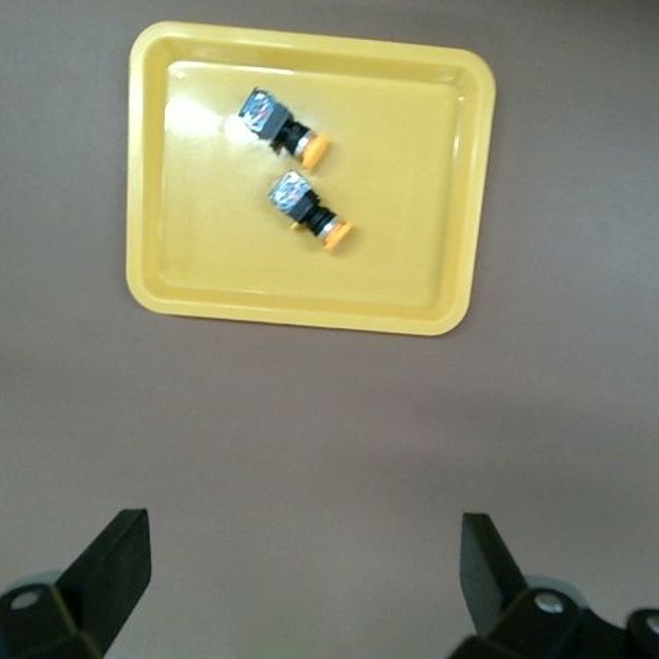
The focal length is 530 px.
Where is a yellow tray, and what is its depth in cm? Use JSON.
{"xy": [424, 179], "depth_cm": 52.0}
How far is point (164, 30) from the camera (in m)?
0.47
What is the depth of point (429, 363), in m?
0.55
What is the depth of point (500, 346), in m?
0.55
